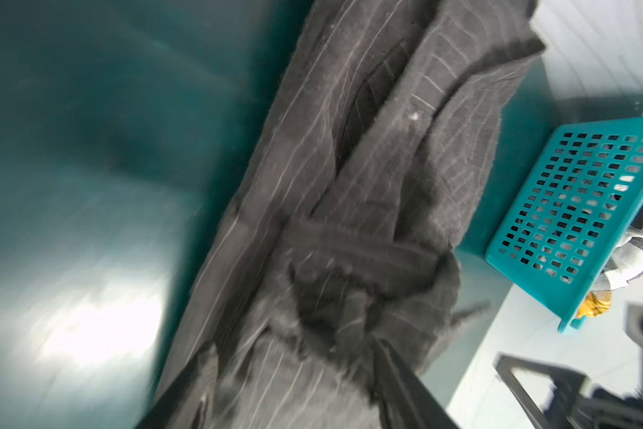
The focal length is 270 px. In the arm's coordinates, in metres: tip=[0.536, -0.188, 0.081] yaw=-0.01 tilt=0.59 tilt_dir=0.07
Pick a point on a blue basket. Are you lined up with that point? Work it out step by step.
Blue basket: at (601, 163)
Going straight down, the gripper lands at: (233, 278)
Gap right in the image ≈ 0.395 m
Gap up in the image ≈ 0.009 m
Image right, in the arm's axes = (cos(yaw), sin(yaw)) = (cos(-0.01), sin(-0.01)) = (1.000, -0.010)
Image up, in the arm's axes = (-sin(yaw), cos(yaw)) = (0.010, 1.000)
Move = gap right × image right + gap up × image up = 0.395 × (1.000, -0.010) + 0.009 × (0.010, 1.000) = (0.395, 0.005) m
Target = tip + move = (0.536, -0.188) + (0.395, 0.005) = (0.931, -0.183) m
Length of the move = √(0.395² + 0.005²) = 0.395 m
Lined up (within 0.02 m)? 0.395 ≥ 0.02, so no
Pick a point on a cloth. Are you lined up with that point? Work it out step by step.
Cloth: at (332, 267)
Going straight down, the gripper lands at: (233, 278)
Gap right in the image ≈ 0.051 m
Gap up in the image ≈ -0.004 m
Image right, in the arm's axes = (cos(yaw), sin(yaw)) = (cos(-0.01), sin(-0.01)) = (1.000, -0.010)
Image up, in the arm's axes = (-sin(yaw), cos(yaw)) = (0.010, 1.000)
Move = gap right × image right + gap up × image up = 0.051 × (1.000, -0.010) + (-0.004) × (0.010, 1.000) = (0.051, -0.005) m
Target = tip + move = (0.536, -0.188) + (0.051, -0.005) = (0.587, -0.193) m
Length of the move = √(0.051² + (-0.005)²) = 0.051 m
Lined up (within 0.02 m)? 0.051 ≥ 0.02, so no
